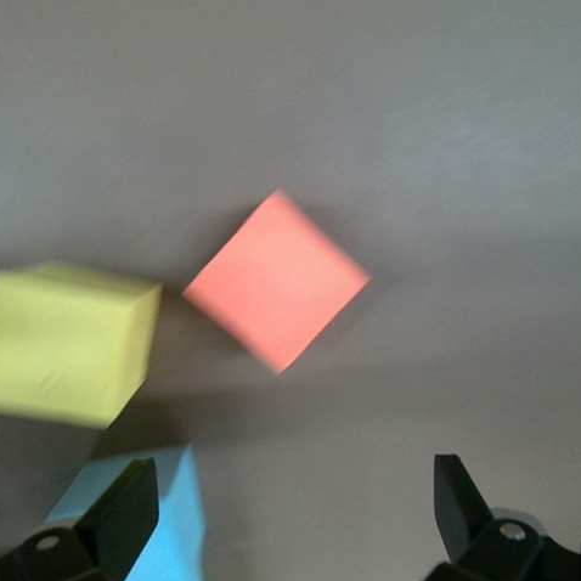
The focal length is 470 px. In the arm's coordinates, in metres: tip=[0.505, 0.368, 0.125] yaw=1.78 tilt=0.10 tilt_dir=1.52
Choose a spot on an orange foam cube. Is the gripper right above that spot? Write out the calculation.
Orange foam cube: at (277, 280)
Where the gripper would land: (286, 361)
Gap right in the picture ~ -0.004 m
Gap up in the picture ~ 0.057 m
Picture right, in the arm's axes = (cos(yaw), sin(yaw)) = (cos(1.78), sin(1.78)) = (-0.208, 0.978)
Picture up, in the arm's axes = (-sin(yaw), cos(yaw)) = (-0.978, -0.208)
Move = gap right * picture right + gap up * picture up = -0.004 * (-0.208, 0.978) + 0.057 * (-0.978, -0.208) = (-0.055, -0.016) m
Goal = tip + move = (0.505, 0.368) + (-0.055, -0.016) = (0.450, 0.352) m
Length of the move = sqrt((-0.055)**2 + (-0.016)**2) = 0.057 m
Lined up (within 0.02 m)? 0.057 >= 0.02, so no
